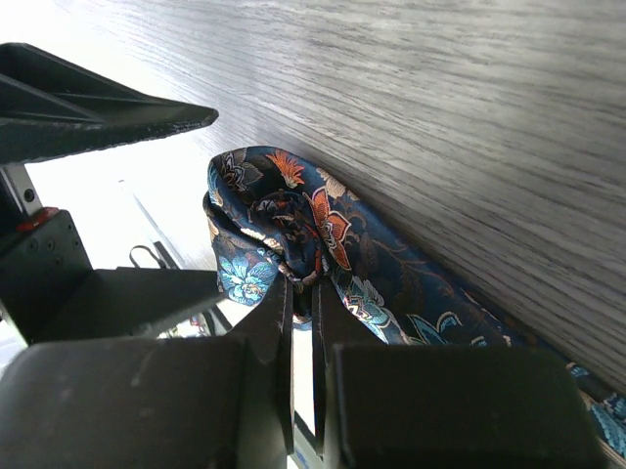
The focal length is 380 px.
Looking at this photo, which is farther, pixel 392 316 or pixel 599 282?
pixel 392 316

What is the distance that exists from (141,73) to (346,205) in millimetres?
246

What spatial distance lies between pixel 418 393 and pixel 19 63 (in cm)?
18.1

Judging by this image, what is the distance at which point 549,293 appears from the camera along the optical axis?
0.290 ft

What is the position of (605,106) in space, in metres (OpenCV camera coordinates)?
(0.050, -0.022, 0.065)

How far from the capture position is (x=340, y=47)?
10.9 cm

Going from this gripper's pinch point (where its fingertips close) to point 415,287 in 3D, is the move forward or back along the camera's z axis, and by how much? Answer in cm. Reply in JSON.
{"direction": "back", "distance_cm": 3.4}

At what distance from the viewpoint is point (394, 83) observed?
9.9 cm

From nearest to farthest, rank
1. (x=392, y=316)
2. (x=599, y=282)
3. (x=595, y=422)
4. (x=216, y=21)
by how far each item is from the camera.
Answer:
(x=595, y=422), (x=599, y=282), (x=392, y=316), (x=216, y=21)

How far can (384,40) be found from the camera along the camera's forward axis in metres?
0.096

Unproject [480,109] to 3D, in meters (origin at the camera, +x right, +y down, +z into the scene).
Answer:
(0.036, -0.027, 0.083)

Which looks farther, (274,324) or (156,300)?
(156,300)

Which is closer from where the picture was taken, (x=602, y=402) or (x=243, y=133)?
(x=602, y=402)

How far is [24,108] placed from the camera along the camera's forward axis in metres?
0.128

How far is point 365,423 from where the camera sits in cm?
3.6

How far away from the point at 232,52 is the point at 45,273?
130 millimetres

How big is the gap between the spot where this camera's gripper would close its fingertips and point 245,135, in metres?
0.081

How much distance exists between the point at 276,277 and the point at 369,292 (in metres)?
0.033

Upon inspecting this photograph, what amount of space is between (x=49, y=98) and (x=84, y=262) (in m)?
0.097

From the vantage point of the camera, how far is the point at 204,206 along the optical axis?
15.3 centimetres

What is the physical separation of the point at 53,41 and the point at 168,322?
611mm

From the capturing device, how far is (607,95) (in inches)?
2.51

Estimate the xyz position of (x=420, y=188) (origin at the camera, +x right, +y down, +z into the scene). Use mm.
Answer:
(30, -13, 107)

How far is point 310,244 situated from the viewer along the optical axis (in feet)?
0.445

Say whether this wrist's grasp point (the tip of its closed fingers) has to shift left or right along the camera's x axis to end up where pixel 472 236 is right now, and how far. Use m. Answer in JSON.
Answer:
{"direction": "right", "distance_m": 0.044}

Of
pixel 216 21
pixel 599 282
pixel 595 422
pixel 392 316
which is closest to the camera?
pixel 595 422

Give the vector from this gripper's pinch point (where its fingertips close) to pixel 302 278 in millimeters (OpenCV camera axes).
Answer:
(-1, -2, -15)
